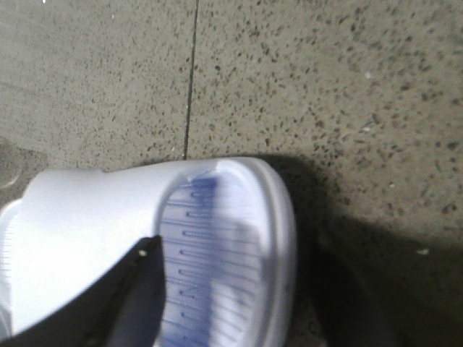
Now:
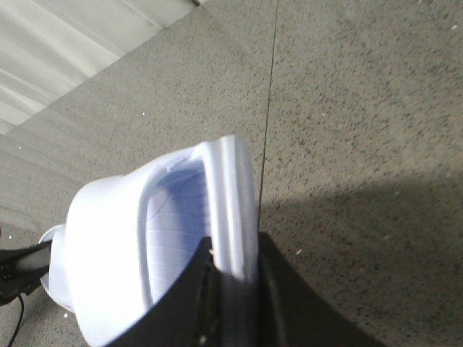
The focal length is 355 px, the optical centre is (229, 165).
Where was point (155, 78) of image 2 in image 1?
out of view
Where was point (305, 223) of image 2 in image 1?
hidden
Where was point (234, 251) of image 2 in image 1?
moved
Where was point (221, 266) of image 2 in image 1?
moved
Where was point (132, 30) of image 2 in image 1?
out of view
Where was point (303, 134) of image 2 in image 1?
[257, 11]
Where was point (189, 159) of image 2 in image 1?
moved
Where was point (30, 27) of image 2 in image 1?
out of view
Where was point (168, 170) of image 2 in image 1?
moved
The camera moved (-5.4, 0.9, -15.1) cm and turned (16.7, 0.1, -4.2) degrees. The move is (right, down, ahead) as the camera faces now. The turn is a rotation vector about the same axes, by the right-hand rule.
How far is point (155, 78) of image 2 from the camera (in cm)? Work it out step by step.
In image 1: out of view, so can't triangulate
Estimated depth ~ 60.6 cm
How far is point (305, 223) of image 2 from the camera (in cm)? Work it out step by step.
In image 1: hidden, so can't triangulate
Estimated depth ~ 29.6 cm
